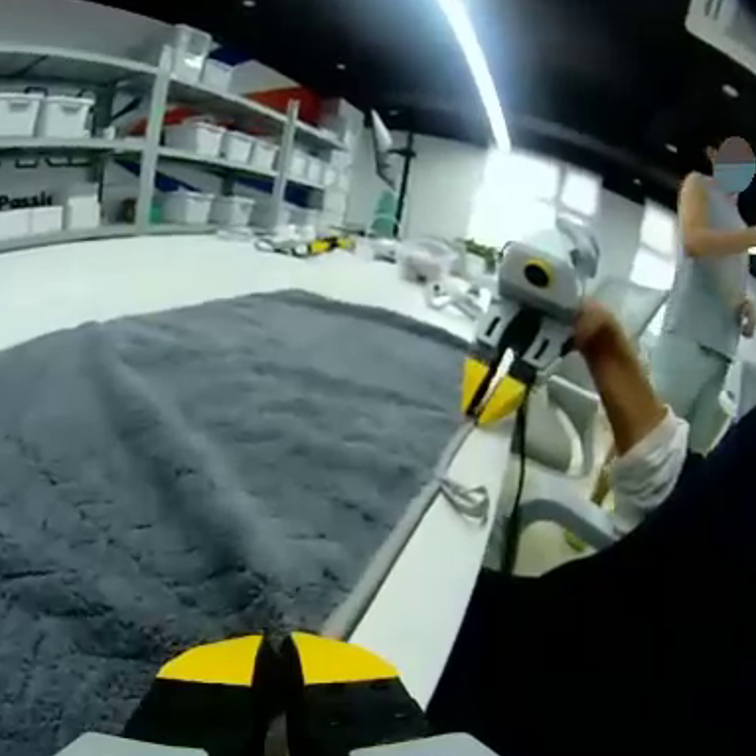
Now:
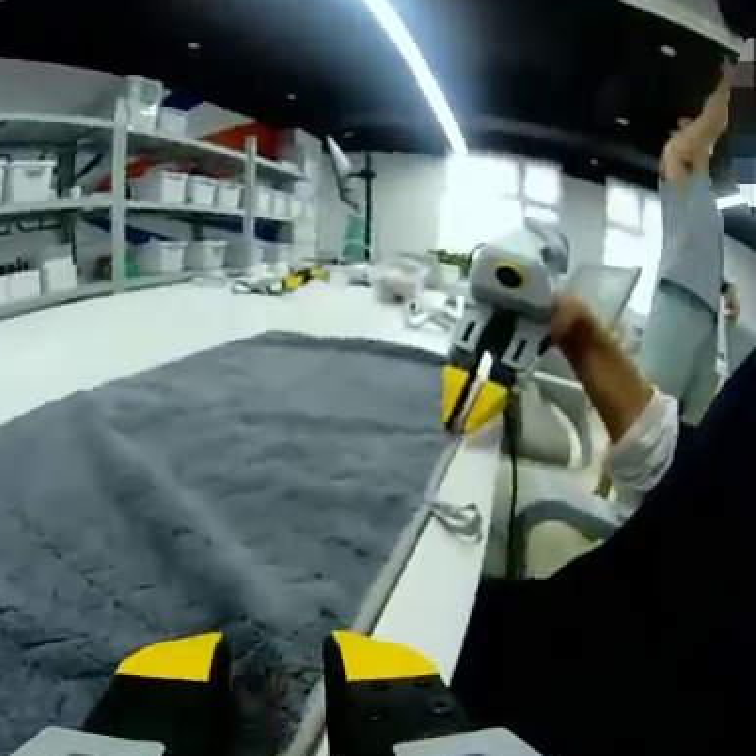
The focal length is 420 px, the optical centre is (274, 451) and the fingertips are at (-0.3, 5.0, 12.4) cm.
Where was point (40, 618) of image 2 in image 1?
[25, 548]
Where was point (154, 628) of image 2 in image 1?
[148, 571]
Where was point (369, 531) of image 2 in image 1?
[377, 498]
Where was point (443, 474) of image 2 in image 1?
[454, 453]
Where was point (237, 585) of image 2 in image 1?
[239, 532]
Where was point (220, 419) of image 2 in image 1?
[234, 366]
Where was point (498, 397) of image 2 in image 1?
[514, 394]
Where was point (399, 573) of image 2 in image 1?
[404, 544]
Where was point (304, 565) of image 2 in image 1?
[310, 523]
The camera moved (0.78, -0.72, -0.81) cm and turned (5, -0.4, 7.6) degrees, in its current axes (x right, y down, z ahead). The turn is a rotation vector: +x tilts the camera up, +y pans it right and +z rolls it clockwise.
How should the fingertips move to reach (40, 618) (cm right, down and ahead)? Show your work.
In image 1: (25, 548)
Lens distortion: too large to triangulate
Depth ≈ 13.8 cm
Right of the camera ≈ -9.3 cm
Down from the camera ≈ 6.7 cm
Offset = (right, down, depth) − fingertips = (-9.3, 6.7, 13.8) − (-0.3, 5.0, 12.4) = (-9.0, 1.7, 1.4) cm
Would closing now pinch that exact spot? no
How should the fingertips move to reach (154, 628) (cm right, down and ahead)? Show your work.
In image 1: (148, 571)
Lens distortion: too large to triangulate
Depth ≈ 14.3 cm
Right of the camera ≈ -4.5 cm
Down from the camera ≈ 6.7 cm
Offset = (right, down, depth) − fingertips = (-4.5, 6.7, 14.3) − (-0.3, 5.0, 12.4) = (-4.2, 1.7, 1.9) cm
Would closing now pinch that exact spot? no
